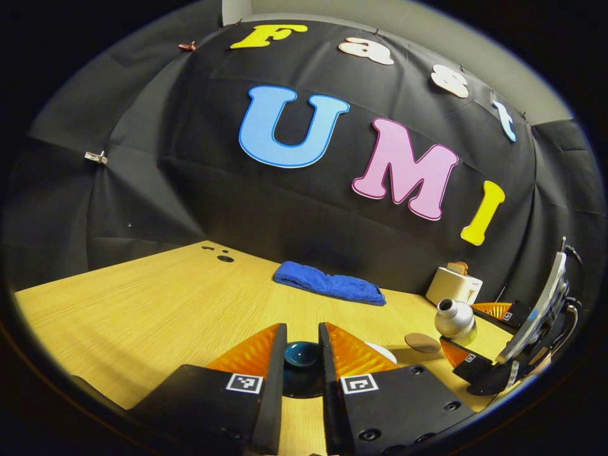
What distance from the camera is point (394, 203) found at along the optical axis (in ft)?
2.20

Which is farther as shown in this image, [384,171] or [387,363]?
[384,171]

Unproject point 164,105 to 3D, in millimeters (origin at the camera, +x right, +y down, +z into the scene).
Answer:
(-532, -532, 493)

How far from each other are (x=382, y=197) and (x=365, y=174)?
0.11 m

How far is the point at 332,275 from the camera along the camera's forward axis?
0.75 m

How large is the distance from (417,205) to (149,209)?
0.98 metres

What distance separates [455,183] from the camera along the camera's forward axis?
638mm

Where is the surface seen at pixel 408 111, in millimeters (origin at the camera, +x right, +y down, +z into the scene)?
(402, -521, 594)

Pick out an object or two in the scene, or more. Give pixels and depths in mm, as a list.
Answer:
- pale wooden worktop (152,304): 235 mm
- dark teal teacup lid (300,354): 97 mm
- folded blue towel (329,286): 595 mm
- white toaster (455,286): 585 mm
- round brown coaster (422,342): 321 mm

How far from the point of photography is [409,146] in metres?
0.62

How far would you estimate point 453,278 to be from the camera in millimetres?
608

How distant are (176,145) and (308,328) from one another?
76.8cm

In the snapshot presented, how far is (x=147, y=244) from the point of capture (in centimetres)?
60.2

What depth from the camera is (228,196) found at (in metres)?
0.68

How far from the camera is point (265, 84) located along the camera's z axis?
1.859 ft

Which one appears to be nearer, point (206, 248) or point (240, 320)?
point (240, 320)

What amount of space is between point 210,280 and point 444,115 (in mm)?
1075

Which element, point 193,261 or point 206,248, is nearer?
point 193,261
